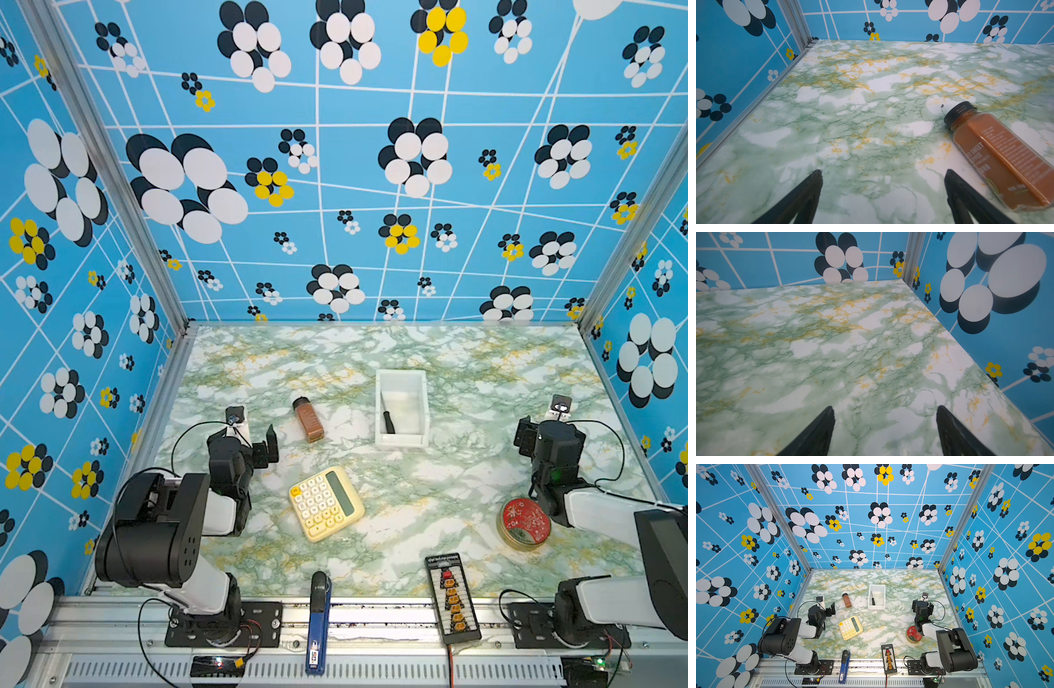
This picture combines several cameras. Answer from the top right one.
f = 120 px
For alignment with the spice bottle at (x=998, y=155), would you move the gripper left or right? right
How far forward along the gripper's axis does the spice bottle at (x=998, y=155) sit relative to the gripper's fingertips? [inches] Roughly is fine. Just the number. 1
